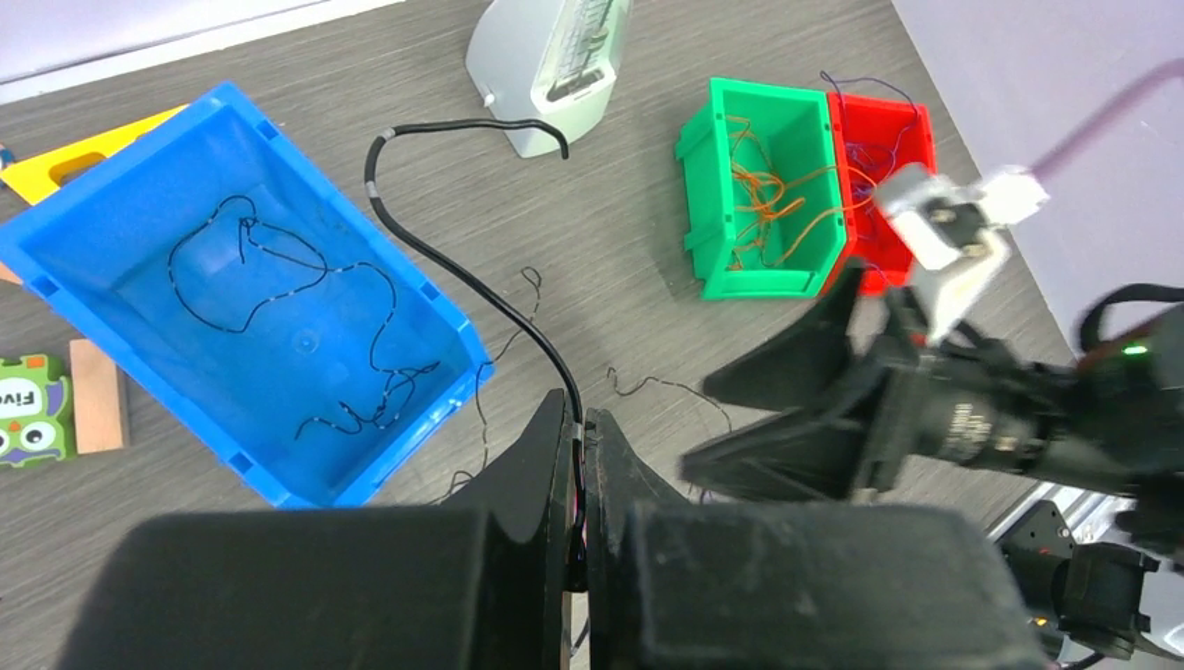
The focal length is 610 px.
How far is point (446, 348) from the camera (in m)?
0.434
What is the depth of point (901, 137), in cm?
59.5
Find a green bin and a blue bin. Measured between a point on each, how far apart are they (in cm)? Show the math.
Green bin: at (786, 112), depth ≈ 55.2 cm
Blue bin: at (198, 251), depth ≈ 43.4 cm
Difference in the image plane ≈ 48.6 cm
Depth difference = 55.2 - 43.4 = 11.8 cm
Straight-line distance = √(difference in the image plane² + depth difference²) = √(48.6² + 11.8²) = 50.0 cm
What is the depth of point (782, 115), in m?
0.556
